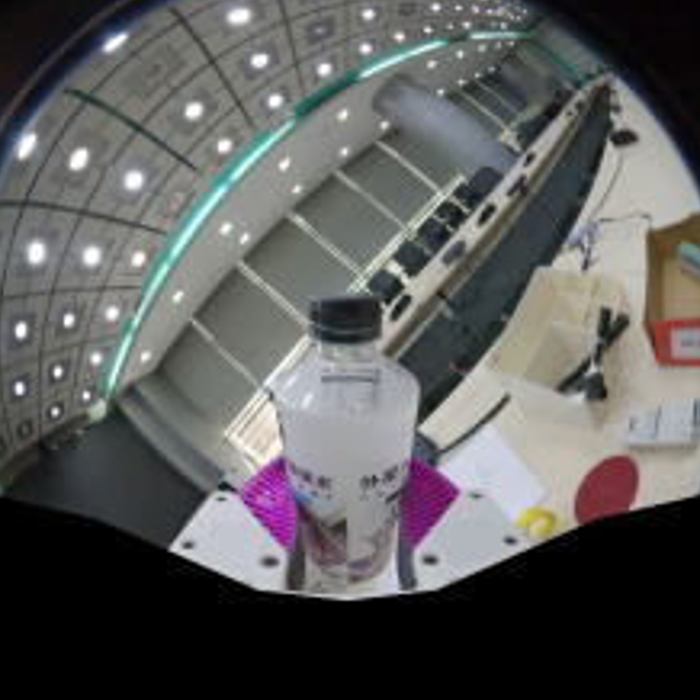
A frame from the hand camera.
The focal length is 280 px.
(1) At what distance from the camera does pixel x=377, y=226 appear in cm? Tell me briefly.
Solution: Pixel x=377, y=226 sits about 507 centimeters away.
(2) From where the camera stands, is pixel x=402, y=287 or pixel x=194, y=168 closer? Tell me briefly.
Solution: Pixel x=194, y=168 is closest.
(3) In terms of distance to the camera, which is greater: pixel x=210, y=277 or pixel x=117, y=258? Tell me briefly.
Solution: Pixel x=210, y=277 is further.
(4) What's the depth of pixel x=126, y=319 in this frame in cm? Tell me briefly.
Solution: I'd estimate 269 centimeters.
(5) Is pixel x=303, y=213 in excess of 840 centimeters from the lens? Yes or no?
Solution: no
